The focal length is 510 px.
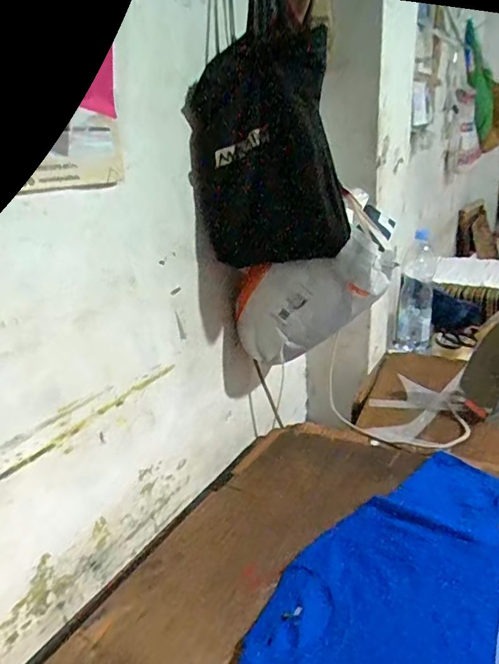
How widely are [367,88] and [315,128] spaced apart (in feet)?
1.27

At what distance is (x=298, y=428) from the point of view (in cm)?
110.0

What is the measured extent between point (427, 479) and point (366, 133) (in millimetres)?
730

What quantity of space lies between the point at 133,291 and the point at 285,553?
0.45 m

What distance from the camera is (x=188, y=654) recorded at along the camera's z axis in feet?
2.05

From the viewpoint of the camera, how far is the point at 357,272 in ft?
2.89

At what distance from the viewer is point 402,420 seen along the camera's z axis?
3.606 ft

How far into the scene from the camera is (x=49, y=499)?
68.2 centimetres

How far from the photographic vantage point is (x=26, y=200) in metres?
0.58

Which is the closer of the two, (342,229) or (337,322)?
(342,229)

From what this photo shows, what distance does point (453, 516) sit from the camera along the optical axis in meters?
0.82

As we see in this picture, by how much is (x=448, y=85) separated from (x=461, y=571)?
2.21 metres

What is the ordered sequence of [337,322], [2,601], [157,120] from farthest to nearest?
[337,322]
[157,120]
[2,601]

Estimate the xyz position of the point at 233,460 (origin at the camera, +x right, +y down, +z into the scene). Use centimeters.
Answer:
(-3.5, 29.0, 114.9)

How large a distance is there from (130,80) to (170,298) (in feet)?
1.07

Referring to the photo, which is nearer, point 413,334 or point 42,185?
point 42,185

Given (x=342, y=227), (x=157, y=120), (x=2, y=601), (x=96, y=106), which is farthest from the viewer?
(x=342, y=227)

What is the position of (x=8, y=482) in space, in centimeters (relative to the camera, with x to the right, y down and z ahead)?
(-29.0, 18.1, 61.5)

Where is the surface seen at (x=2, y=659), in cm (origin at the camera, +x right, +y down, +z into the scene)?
(-30.9, 41.1, 64.0)

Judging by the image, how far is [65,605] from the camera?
2.390 feet

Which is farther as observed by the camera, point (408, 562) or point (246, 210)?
point (246, 210)

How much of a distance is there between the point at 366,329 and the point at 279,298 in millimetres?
432

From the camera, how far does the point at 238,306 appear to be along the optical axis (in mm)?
981
